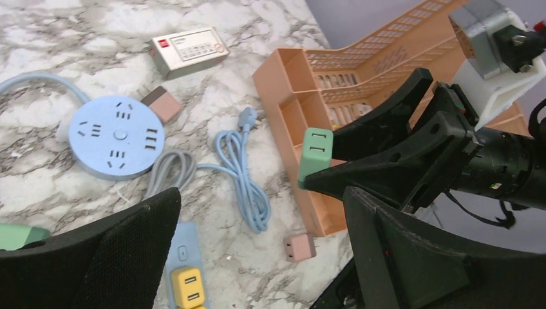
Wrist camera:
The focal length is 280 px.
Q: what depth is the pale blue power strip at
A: 35.6 centimeters
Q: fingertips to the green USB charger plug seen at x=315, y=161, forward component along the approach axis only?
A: 6.6 centimeters
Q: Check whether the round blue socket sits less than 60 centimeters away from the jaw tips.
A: yep
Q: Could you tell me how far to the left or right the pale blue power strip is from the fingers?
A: left 10.8 centimeters
